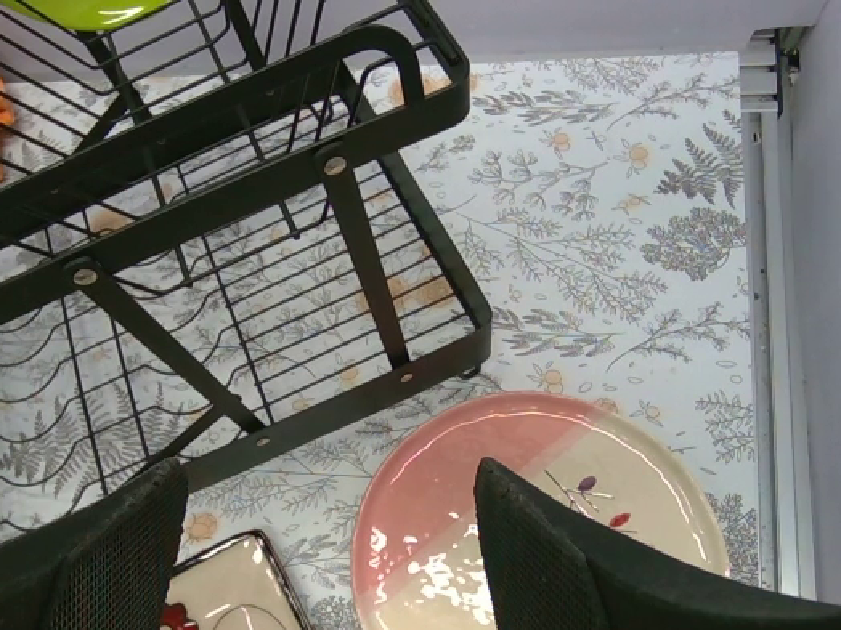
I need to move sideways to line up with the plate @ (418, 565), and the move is 5.2cm right.
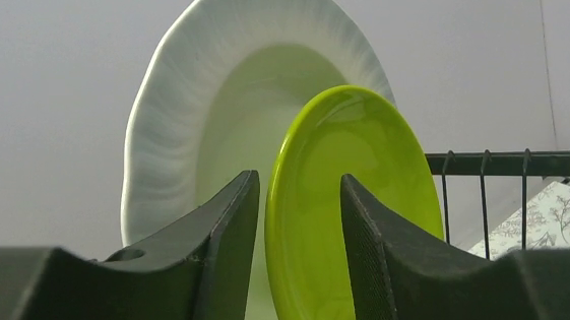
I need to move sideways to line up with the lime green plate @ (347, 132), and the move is 2.5cm right.
